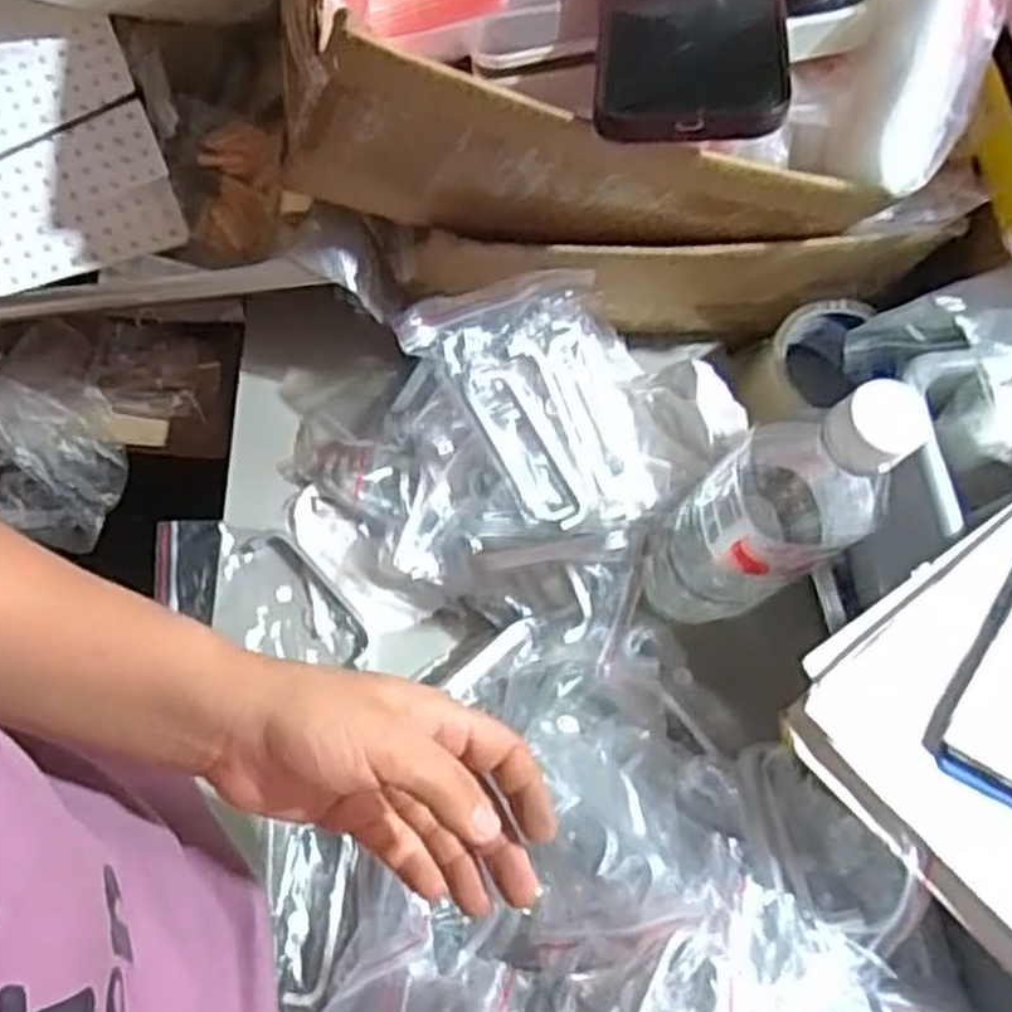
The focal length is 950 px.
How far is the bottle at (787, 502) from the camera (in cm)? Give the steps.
Endpoints: (642, 592), (927, 407)
True span ≈ 17.2 cm
Span in the image = √((927 - 642)² + (592 - 407)²) = 340 px
Depth = focal length × true span / span in the image = 950 × 17.2 / 340 = 48.1 cm
